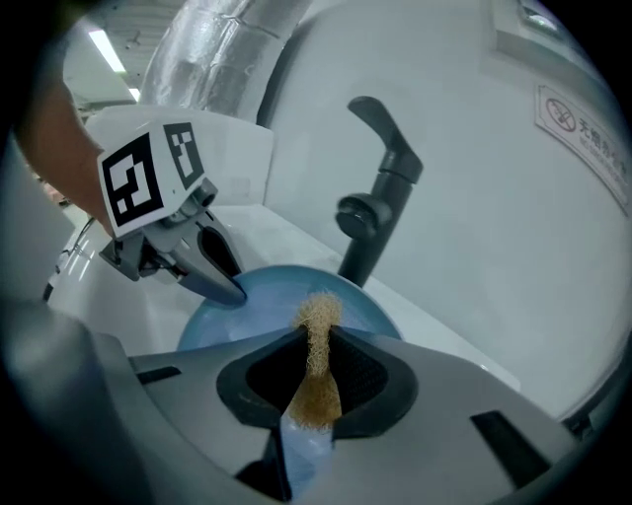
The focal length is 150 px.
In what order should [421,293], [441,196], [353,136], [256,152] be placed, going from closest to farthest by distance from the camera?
1. [441,196]
2. [421,293]
3. [353,136]
4. [256,152]

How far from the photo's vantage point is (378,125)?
91mm

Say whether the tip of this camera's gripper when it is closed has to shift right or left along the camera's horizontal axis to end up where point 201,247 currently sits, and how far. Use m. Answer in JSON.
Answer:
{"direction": "left", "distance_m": 0.109}

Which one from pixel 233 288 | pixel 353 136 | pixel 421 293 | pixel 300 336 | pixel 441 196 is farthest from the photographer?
pixel 353 136

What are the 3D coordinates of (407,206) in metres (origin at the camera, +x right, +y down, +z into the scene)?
(0.143, -0.075, 0.215)

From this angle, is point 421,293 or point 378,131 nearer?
point 378,131

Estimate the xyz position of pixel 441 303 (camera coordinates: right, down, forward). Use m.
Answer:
(0.197, 0.081, 0.192)

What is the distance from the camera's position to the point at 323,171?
306 millimetres

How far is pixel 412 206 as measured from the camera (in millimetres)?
210

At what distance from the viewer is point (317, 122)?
11.35 inches

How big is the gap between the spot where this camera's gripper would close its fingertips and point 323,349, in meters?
0.022

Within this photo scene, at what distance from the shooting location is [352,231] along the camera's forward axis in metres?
0.083

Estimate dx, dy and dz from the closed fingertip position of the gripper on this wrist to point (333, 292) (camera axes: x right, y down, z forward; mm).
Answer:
(23, -11, 50)

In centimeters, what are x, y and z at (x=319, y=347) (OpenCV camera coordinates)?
(0.1, 6.9, 9.8)

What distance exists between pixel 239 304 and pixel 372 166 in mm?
305

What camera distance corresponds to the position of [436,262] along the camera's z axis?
19.8 cm

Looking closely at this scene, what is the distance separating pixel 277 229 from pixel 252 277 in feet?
0.528

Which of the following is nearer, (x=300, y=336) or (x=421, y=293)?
(x=300, y=336)

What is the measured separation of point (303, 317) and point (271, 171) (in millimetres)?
454

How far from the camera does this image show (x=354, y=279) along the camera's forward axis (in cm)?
17.1

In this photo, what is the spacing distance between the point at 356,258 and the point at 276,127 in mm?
480

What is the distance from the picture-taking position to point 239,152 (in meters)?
0.332

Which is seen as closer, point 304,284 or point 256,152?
point 304,284

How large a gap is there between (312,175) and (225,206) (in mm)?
233

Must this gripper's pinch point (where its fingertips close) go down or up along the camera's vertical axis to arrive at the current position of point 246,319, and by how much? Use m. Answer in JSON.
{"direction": "down", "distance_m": 0.027}

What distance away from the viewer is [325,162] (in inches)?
11.77

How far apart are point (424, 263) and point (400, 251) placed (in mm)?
44
